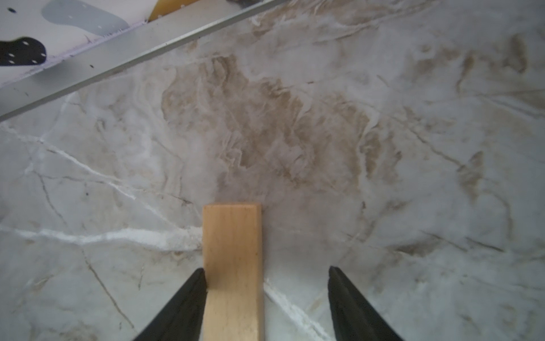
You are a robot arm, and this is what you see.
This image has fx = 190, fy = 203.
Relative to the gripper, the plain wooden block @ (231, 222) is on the left.
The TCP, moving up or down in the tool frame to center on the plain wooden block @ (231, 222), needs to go 2.3 cm up.
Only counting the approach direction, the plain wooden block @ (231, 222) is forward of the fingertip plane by 1.2 cm.
